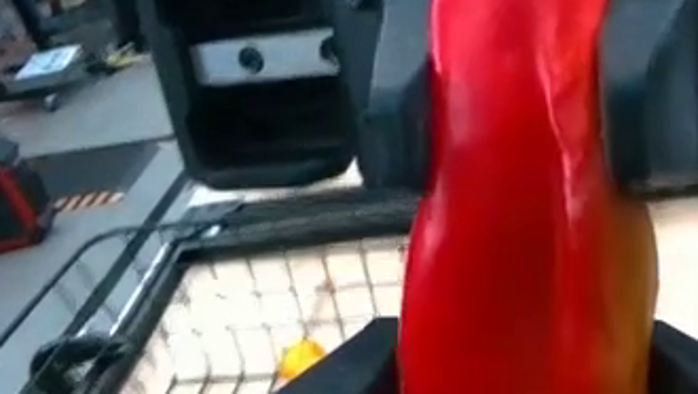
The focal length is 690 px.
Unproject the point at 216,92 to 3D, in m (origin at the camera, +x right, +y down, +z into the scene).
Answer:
(-0.031, -0.025, 0.172)

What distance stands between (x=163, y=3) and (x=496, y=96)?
10.7cm

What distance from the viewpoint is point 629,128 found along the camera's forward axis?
0.227 ft

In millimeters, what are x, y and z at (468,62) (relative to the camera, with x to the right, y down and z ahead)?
(14, -15, 77)

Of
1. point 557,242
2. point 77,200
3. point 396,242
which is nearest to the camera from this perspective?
point 557,242

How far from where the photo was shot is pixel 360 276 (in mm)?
596

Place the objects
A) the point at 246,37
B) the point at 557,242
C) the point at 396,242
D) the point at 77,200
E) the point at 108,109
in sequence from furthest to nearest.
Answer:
the point at 108,109 > the point at 77,200 > the point at 396,242 > the point at 246,37 > the point at 557,242

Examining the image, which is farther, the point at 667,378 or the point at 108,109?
the point at 108,109

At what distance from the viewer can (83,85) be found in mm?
4033

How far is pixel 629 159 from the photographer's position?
70 millimetres

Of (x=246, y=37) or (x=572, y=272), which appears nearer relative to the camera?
(x=572, y=272)

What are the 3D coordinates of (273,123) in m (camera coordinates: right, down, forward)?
(-0.018, -0.018, 0.176)

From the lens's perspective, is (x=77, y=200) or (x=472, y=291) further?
(x=77, y=200)

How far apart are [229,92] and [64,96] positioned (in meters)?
4.10

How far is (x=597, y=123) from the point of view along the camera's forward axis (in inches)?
2.92

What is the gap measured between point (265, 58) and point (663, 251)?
451 millimetres

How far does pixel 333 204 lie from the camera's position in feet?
2.24

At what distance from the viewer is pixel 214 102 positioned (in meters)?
0.17

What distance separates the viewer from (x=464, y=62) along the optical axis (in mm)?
77

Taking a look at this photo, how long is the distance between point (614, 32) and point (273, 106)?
4.35 inches

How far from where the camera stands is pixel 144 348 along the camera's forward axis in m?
0.59

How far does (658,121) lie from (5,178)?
2770 mm
